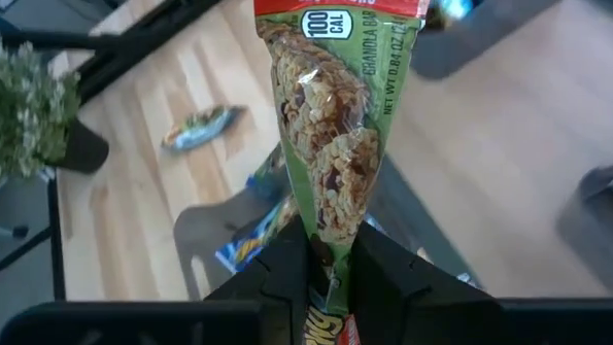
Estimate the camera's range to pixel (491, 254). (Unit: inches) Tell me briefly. The range from the camera to pixel (491, 254) is 11.3 inches.
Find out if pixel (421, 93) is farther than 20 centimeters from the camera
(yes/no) yes
